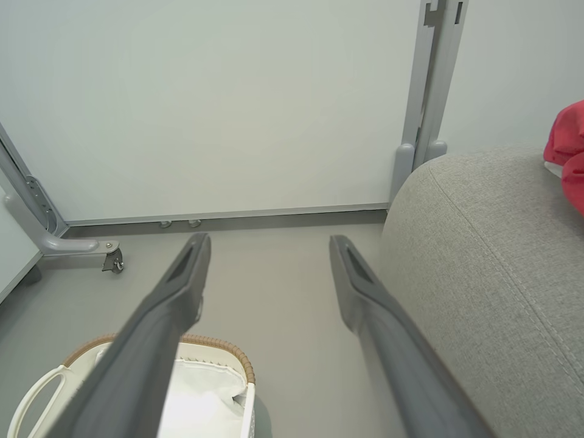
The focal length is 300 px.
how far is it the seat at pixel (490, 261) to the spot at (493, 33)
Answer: My estimate is 51.2 centimetres.
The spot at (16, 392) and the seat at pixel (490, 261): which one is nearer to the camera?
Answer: That would be the seat at pixel (490, 261).
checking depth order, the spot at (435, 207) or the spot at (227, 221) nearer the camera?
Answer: It looks like the spot at (435, 207) is nearer.
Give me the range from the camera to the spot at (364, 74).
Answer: 61.1 centimetres, roughly.
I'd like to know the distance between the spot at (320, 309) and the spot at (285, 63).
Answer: Approximately 50.7 centimetres.
